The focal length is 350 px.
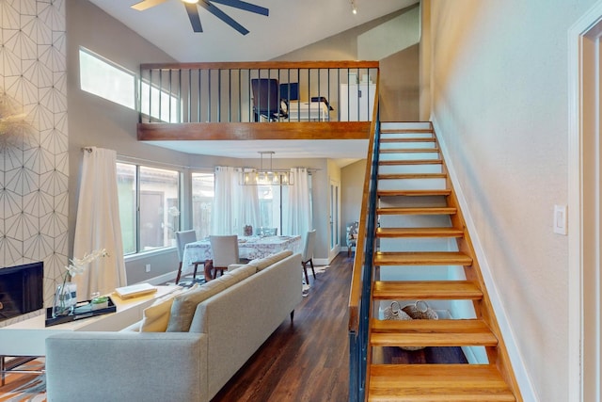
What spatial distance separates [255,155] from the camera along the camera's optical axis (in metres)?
7.28

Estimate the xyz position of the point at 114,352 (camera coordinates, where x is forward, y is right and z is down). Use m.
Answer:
(2.10, -1.13, 0.92)

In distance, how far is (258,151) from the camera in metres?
6.36

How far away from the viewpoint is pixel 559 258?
5.18 feet

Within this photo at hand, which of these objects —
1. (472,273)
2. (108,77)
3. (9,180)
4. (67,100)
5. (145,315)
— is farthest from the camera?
(108,77)

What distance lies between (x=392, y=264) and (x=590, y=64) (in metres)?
1.75

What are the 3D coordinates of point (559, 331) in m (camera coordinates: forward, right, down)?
(1.58, 1.18, 0.60)

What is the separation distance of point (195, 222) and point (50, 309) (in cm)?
423

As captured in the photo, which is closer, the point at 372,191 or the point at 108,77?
the point at 372,191

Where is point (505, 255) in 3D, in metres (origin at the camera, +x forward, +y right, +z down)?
(2.19, 1.29, 0.34)

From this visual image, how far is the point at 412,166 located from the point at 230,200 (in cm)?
408

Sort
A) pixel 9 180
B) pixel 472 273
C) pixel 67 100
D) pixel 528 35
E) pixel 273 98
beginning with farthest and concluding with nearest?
pixel 273 98 → pixel 67 100 → pixel 9 180 → pixel 472 273 → pixel 528 35

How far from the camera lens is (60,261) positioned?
13.1 ft

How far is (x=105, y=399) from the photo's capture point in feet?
6.94

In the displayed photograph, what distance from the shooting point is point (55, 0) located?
390 cm

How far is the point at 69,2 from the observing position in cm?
410

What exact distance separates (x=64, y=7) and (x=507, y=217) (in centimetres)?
504

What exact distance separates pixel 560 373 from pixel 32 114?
4786mm

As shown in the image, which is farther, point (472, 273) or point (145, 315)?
point (472, 273)

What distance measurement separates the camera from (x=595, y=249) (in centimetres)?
138

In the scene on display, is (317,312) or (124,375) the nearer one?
(124,375)

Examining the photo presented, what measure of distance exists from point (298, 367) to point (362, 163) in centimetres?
730

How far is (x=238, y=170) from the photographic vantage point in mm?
7348
